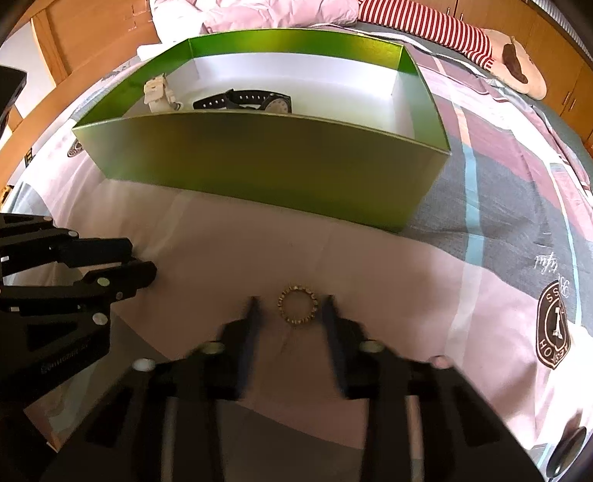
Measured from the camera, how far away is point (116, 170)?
159 millimetres

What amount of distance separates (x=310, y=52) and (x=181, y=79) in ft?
0.54

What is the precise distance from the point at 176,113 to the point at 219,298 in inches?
4.09

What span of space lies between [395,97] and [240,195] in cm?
20.5

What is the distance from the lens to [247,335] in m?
0.08

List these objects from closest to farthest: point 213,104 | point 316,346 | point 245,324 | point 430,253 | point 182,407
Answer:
point 182,407
point 245,324
point 316,346
point 430,253
point 213,104

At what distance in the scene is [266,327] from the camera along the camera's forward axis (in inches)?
4.67

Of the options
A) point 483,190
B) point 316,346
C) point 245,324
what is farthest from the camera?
point 483,190

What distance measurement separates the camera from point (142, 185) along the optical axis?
0.17m

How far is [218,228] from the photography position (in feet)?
0.48

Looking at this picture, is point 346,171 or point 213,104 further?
point 213,104

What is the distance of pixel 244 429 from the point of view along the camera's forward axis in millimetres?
92

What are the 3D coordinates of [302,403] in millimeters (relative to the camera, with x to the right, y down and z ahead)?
(4, 82, 100)

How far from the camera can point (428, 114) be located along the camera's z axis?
11.1 centimetres

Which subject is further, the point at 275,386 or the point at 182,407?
the point at 275,386

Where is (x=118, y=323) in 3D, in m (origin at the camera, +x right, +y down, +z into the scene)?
(-0.116, 0.054, 0.116)

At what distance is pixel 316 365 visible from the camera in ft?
0.36

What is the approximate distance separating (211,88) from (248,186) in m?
0.21

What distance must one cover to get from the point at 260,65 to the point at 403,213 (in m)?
0.25

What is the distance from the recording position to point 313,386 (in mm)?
104

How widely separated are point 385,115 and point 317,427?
265mm

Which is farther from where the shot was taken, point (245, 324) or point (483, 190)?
point (483, 190)

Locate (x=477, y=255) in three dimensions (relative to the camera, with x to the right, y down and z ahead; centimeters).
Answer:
(12.8, 1.0, 13.2)
